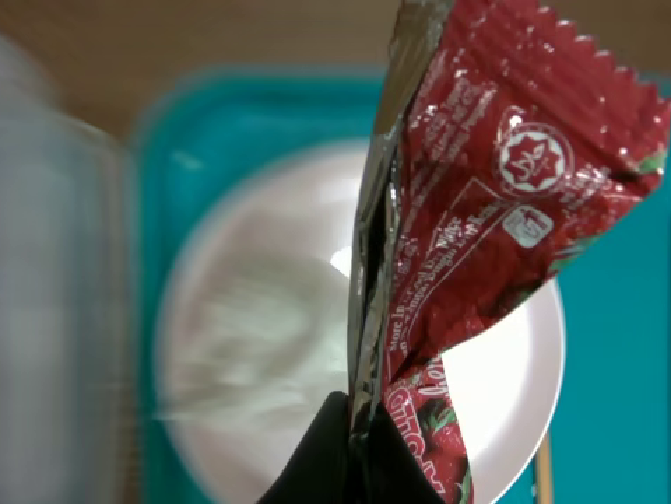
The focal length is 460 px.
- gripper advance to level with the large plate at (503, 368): 10.6 centimeters
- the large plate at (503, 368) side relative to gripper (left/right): right
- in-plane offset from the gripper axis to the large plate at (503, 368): 7.5 centimeters to the right / 7.8 centimeters down
